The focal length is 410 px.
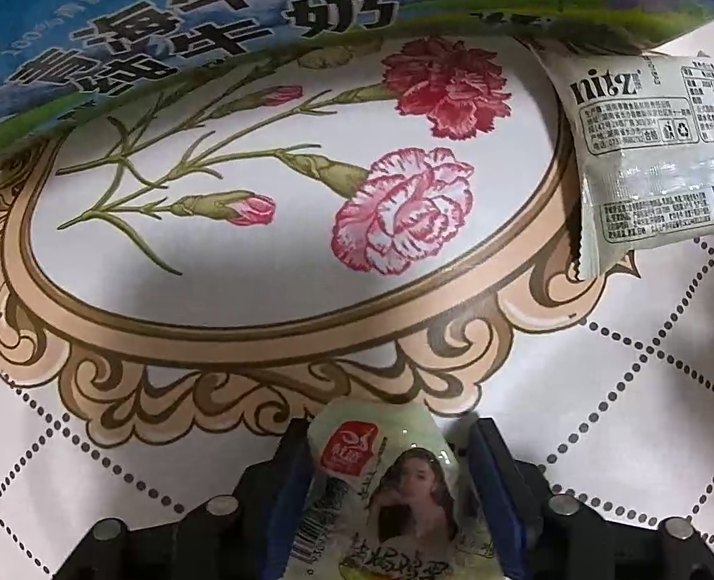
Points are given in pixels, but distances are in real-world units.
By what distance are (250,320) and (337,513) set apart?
0.06 metres

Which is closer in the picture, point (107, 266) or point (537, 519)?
point (537, 519)

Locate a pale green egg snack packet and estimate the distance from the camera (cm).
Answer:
(392,519), 9.0 cm

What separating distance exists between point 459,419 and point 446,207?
68 millimetres

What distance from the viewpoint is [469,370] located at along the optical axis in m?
0.12

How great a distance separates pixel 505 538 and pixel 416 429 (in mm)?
41

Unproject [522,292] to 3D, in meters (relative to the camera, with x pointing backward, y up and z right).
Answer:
(-0.125, 0.000, 0.054)

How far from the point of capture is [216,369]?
123mm

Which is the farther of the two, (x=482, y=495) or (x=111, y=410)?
(x=111, y=410)

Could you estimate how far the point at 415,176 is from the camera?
0.13m

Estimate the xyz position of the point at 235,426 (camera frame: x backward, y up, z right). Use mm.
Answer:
(-120, -43, -39)

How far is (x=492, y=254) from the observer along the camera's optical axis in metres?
0.13

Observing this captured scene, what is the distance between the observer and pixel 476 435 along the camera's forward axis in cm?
9.8

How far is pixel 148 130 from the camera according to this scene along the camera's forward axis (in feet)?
0.45

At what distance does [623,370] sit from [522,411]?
4.2cm

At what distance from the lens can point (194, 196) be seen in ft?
0.43

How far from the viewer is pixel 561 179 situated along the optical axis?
130mm

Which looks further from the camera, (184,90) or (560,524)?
(184,90)
